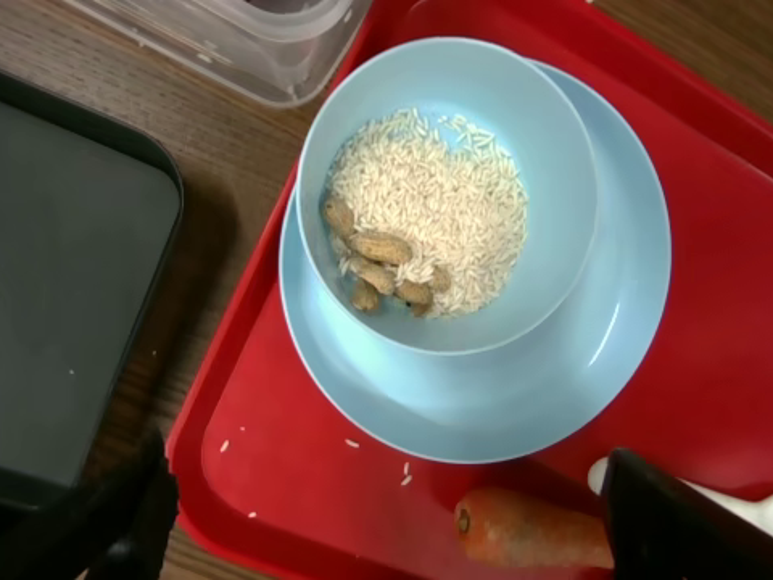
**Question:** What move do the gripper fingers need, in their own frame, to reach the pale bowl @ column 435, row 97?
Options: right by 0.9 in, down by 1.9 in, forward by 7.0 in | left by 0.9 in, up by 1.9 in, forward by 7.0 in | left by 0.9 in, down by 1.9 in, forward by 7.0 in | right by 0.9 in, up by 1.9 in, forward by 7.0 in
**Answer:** right by 0.9 in, up by 1.9 in, forward by 7.0 in

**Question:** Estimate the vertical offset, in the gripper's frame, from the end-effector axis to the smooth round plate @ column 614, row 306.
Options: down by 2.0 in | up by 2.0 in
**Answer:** down by 2.0 in

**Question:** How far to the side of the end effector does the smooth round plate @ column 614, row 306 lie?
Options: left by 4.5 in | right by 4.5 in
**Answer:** right by 4.5 in

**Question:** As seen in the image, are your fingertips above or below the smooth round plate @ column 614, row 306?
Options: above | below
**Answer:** below

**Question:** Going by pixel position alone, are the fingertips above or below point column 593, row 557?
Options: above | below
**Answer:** above

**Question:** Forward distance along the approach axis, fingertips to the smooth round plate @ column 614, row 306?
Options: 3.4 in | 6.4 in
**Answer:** 6.4 in

